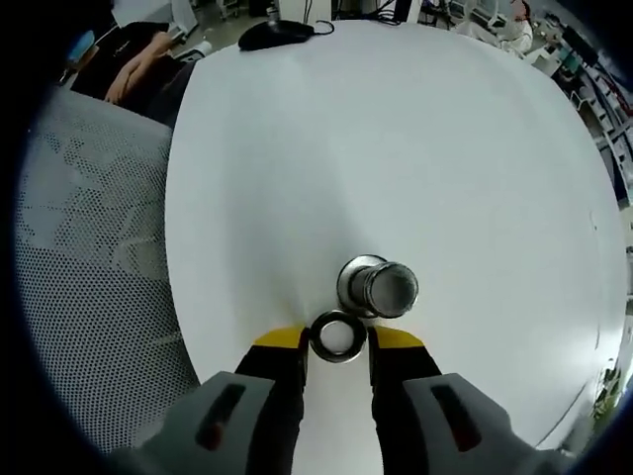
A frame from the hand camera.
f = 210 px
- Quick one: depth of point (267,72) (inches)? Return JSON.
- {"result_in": 6.8}
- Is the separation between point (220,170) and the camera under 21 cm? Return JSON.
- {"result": true}
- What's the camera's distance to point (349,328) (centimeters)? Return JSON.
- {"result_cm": 11.3}
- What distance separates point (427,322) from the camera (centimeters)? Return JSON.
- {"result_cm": 11.7}
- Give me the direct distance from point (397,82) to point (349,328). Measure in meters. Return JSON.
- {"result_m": 0.227}
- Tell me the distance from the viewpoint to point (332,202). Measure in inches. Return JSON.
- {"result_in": 5.3}
